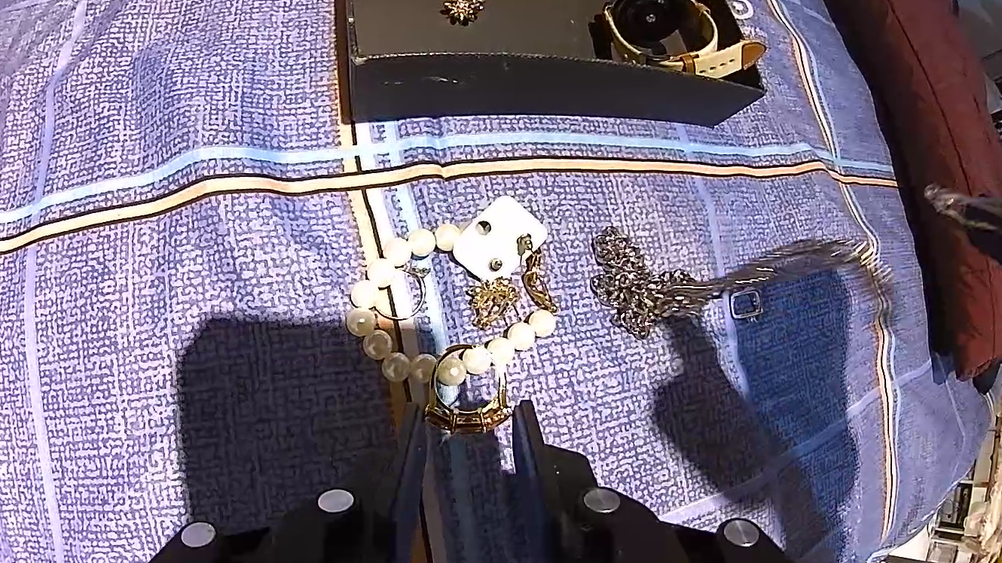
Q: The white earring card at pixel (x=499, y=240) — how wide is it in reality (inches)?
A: 1.2 in.
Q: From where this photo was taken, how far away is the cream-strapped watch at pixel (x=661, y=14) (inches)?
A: 7.9 in.
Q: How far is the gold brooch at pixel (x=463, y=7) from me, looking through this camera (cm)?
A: 19.5 cm.
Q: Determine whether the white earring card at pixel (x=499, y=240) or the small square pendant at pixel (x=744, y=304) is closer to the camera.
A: The white earring card.
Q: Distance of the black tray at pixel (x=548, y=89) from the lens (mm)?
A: 178 mm.
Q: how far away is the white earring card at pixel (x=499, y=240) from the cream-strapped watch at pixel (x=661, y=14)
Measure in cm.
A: 16.1 cm.
